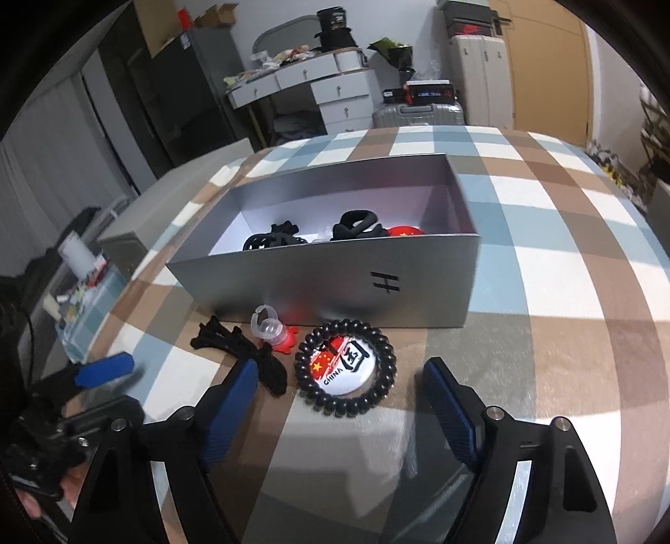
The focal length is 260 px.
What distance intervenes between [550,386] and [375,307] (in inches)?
4.19

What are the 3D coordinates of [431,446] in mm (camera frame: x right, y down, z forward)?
(41, 71, 98)

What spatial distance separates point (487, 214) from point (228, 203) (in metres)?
0.225

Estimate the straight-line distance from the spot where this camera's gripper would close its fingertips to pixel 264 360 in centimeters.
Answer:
4.7

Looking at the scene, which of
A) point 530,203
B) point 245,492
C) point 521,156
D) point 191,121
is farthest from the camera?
point 191,121

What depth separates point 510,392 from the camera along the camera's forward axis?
3.99 inches

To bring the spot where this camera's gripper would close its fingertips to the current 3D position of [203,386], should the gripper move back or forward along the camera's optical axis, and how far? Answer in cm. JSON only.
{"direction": "forward", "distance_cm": 1.9}

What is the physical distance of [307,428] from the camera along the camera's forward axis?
11.8cm

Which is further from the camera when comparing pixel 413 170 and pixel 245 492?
pixel 413 170

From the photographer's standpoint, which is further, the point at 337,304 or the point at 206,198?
the point at 206,198

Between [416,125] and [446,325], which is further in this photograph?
[416,125]

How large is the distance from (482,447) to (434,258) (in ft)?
0.244

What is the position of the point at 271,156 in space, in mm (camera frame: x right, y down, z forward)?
(-140, -264, 446)

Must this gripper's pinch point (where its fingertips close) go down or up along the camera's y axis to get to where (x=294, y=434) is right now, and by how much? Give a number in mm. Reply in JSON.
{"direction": "down", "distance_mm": 38}

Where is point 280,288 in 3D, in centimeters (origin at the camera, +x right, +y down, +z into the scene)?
(-3.3, -0.1, 13.6)

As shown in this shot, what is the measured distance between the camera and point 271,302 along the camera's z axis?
14.7 centimetres

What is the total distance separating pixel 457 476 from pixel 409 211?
7.00 inches

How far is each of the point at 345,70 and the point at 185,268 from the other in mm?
1567

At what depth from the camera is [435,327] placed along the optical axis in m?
0.138

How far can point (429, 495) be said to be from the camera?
8.2 cm

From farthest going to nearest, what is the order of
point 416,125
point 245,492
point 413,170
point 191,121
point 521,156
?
point 191,121 → point 416,125 → point 521,156 → point 413,170 → point 245,492

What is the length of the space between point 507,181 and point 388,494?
294 mm

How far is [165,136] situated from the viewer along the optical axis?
1.620 metres

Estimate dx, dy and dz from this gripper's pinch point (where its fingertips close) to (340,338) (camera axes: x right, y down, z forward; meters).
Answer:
(-0.002, -0.010, 0.010)

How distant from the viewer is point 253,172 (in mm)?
413

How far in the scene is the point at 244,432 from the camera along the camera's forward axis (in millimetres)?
122

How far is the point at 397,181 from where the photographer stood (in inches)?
6.82
